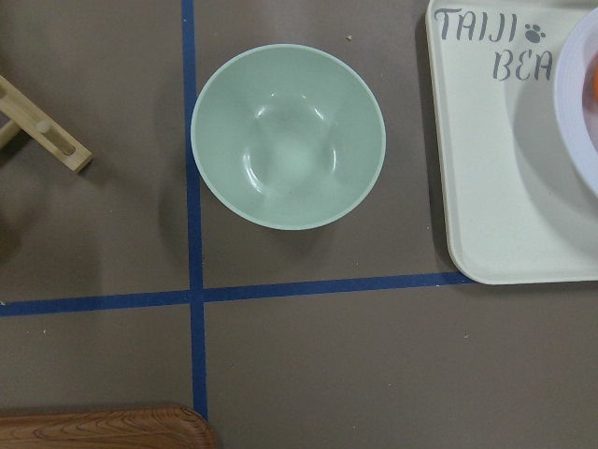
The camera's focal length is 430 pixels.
### At what distance from the camera does the spot at pixel [488, 145] appear, in inches?
About 14.6 inches.

### Camera-to-spot at pixel [2, 158] range, in inches?
About 12.8 inches.

### Estimate how far from the lens the spot at pixel [110, 295] is. (Unit: inches)
About 12.6 inches.

### Along the viewing direction, how far away is the spot at pixel [192, 296], in inches?
About 12.8 inches.

### Can you tell if the spot at pixel [38, 213] is more than 25 inches away from the camera? Reply YES or NO.
NO.

### Quick one: depth of the spot at pixel [360, 216], in inches?
About 13.8 inches.

### Along the viewing direction, how far away is the spot at pixel [453, 50], in inches?
About 15.0 inches.

